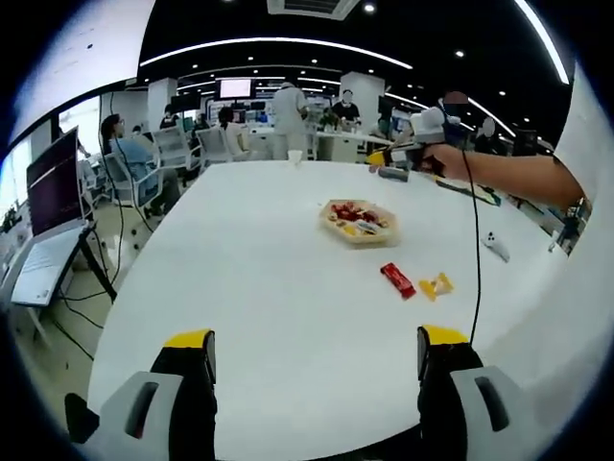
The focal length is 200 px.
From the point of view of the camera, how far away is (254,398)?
18.1 cm

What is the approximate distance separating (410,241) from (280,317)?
0.385 meters

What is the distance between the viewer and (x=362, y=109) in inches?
187.61

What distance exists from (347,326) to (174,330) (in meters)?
0.272

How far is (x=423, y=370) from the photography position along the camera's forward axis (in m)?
0.072

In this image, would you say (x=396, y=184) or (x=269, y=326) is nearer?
(x=269, y=326)

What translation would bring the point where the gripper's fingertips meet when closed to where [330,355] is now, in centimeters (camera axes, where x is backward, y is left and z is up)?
(-11.8, -2.7, -11.3)

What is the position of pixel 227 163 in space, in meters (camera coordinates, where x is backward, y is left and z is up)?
(-1.003, 0.466, 0.397)

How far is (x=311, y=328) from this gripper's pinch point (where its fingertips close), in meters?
0.177

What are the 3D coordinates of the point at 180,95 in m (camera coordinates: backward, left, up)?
(-2.377, 2.326, 2.479)

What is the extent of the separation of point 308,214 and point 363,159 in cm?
380.8

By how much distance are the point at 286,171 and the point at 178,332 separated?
0.815m

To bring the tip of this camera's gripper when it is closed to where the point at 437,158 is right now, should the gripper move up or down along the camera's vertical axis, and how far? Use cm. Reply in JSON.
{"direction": "up", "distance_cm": 20.3}

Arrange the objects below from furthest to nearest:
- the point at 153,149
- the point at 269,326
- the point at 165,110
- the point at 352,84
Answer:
the point at 352,84 > the point at 165,110 > the point at 153,149 > the point at 269,326

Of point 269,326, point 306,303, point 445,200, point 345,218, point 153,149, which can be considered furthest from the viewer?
point 153,149

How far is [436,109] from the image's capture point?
28.1 centimetres

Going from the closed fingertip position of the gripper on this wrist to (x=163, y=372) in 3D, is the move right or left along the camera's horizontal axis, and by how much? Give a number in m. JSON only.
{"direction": "left", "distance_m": 0.061}

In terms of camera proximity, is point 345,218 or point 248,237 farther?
point 345,218

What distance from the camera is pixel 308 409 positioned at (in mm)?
176

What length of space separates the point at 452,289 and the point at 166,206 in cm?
223.9

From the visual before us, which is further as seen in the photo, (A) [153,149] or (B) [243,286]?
(A) [153,149]

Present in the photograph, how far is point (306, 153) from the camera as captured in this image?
238.7cm

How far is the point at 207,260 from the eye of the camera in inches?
14.84

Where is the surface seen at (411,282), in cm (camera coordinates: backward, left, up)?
(-35.0, -18.9, -9.0)

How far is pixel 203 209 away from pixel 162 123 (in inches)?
171.00

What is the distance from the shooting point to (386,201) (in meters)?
0.711

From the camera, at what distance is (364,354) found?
244mm
